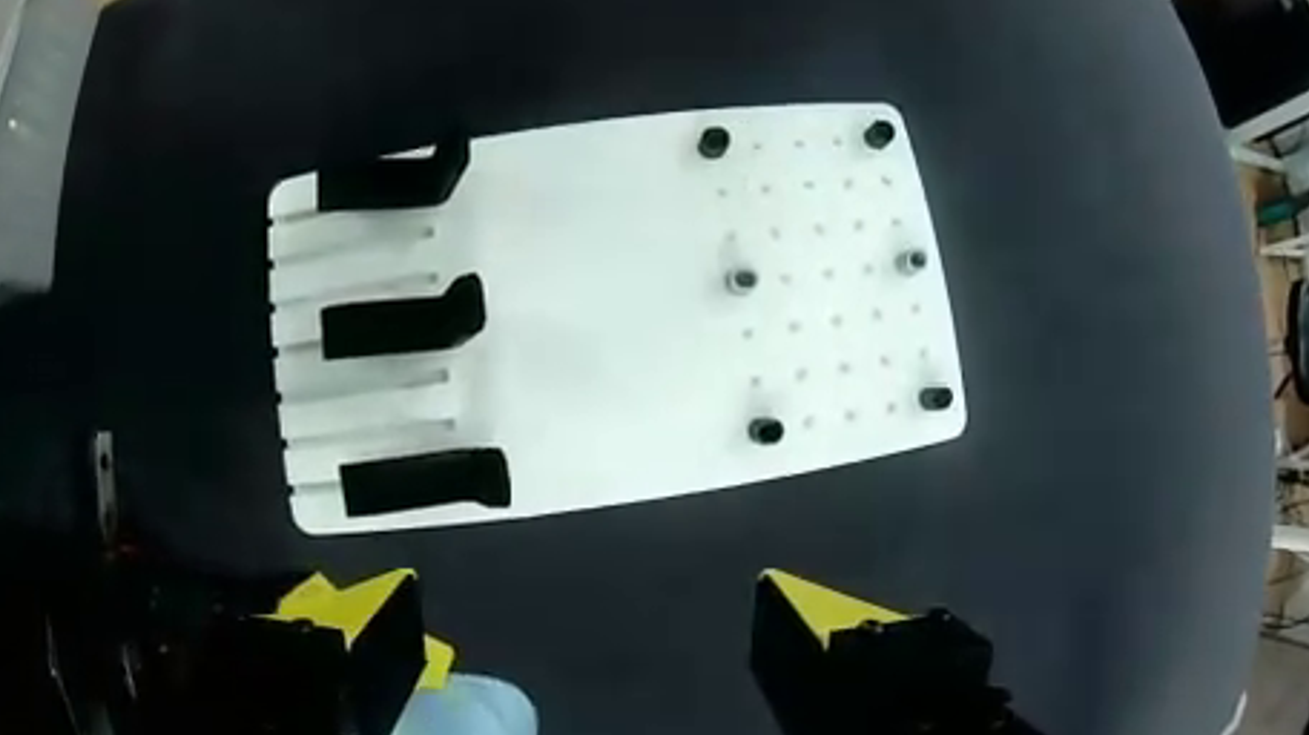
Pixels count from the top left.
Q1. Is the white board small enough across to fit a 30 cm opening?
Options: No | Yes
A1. Yes

